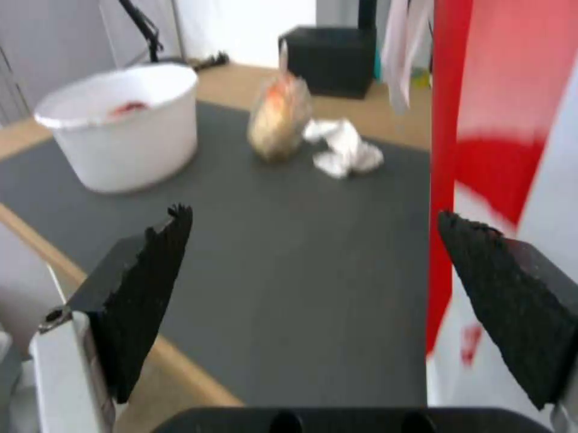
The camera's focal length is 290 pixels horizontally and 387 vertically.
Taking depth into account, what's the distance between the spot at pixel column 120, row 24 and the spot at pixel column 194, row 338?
approx 1251 millimetres
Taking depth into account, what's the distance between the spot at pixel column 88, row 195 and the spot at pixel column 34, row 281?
Estimated: 950 millimetres.
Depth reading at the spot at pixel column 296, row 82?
Somewhere near 453 millimetres.
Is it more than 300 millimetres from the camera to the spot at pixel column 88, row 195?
yes
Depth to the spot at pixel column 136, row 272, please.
The spot at pixel column 136, row 272 sits about 87 millimetres away.
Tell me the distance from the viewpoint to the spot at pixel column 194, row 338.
Roughly 261 millimetres from the viewpoint.
